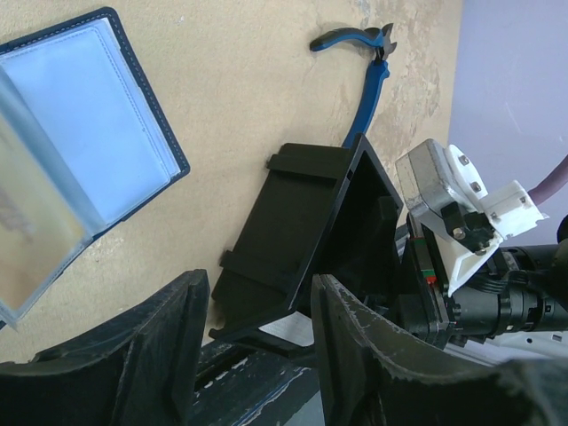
Prompt: Checking: how far is the card holder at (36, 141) from my camera right now, in millimeters? Roughly is fine.
Response: 180 millimeters

Prompt: Left of the end effector or right of it, where's the card holder?
Response: Left

